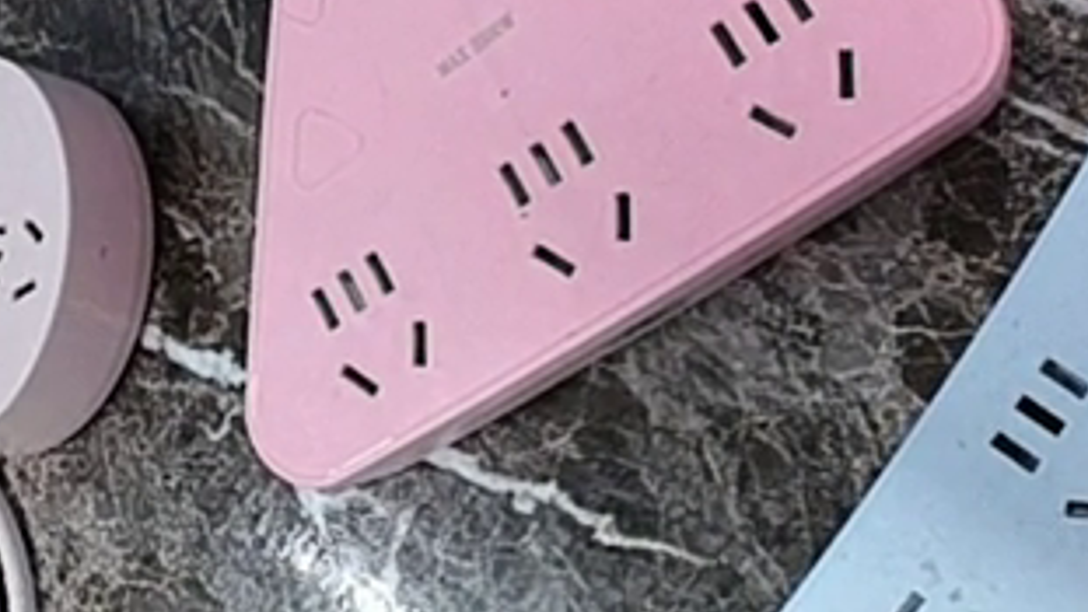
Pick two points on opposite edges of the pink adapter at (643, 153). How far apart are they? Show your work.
Real size ≈ 11.0 cm
Opposite edges: (267, 119), (894, 176)
Size in pixels = √((894 − 267)² + (176 − 119)²) = 630 px
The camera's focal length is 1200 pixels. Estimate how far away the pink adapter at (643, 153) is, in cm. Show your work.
Distance = focal length × real size / size in pixels = 1200 × 11.0 / 630 = 21.0 cm
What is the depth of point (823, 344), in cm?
20.1
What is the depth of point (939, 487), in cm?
16.1
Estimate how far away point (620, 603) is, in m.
0.208
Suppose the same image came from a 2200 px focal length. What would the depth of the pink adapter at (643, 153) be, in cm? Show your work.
Distance = focal length × real size / size in pixels = 2200 × 11.0 / 630 = 38.4 cm
